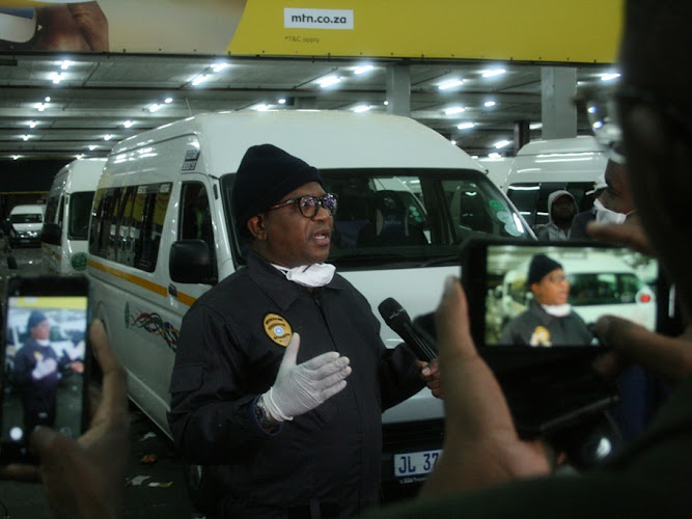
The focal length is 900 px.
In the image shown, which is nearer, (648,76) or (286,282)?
(648,76)

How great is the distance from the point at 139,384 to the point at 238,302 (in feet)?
13.0

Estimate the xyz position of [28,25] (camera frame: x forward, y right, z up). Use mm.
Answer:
(9732, -3433, 2530)

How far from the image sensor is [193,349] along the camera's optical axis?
2.87 m

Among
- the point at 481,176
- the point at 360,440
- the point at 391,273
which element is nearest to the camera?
the point at 360,440

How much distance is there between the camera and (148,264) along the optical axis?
6302mm

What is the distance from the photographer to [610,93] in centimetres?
88

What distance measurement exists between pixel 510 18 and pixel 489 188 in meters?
6.67

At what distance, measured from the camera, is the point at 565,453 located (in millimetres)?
1063

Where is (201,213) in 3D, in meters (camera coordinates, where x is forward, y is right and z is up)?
(5.49, -0.88, 0.28)

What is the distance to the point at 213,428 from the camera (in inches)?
107

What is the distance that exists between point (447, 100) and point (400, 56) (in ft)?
58.9

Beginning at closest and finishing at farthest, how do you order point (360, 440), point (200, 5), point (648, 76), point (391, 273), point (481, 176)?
point (648, 76)
point (360, 440)
point (391, 273)
point (481, 176)
point (200, 5)

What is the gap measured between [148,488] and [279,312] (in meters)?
3.67

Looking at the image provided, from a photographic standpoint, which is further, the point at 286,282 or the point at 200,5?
the point at 200,5

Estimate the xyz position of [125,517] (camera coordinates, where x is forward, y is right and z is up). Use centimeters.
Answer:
(565, -139, -162)

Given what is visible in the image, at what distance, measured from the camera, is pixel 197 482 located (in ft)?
16.2

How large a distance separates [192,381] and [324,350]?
1.42 ft

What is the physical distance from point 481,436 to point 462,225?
485 cm

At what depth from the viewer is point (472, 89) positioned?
26.9 m

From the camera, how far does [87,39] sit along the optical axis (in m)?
10.0

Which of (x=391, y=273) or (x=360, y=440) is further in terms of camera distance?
(x=391, y=273)

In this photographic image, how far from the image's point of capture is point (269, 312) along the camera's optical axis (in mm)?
2959
